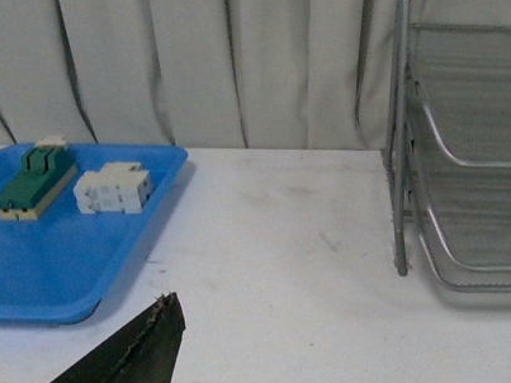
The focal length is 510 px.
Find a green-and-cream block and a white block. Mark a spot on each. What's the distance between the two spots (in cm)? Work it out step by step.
Green-and-cream block: pixel (33, 180), depth ≈ 60.7 cm
White block: pixel (112, 190), depth ≈ 58.8 cm
Gap in the image plane ≈ 10.5 cm
Depth gap = 60.7 - 58.8 = 1.9 cm
Distance = sqrt(gap in the image plane^2 + depth gap^2) = sqrt(10.5^2 + 1.9^2) = 10.7 cm
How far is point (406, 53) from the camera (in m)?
0.478
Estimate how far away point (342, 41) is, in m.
0.640
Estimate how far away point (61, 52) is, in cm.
65.9
